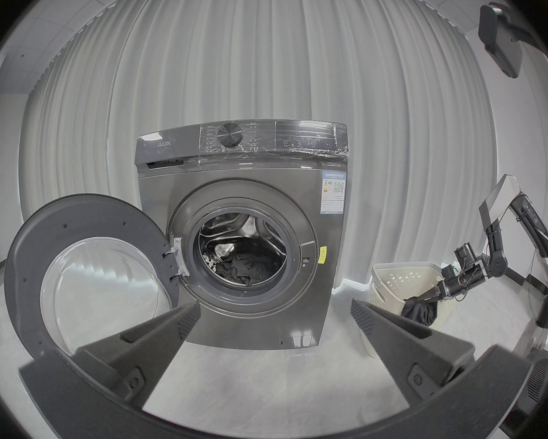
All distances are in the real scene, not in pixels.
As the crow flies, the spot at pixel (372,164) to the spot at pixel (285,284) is 815 mm.
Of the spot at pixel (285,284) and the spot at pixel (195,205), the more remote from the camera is the spot at pixel (285,284).
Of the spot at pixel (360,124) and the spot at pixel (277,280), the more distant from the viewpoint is the spot at pixel (360,124).
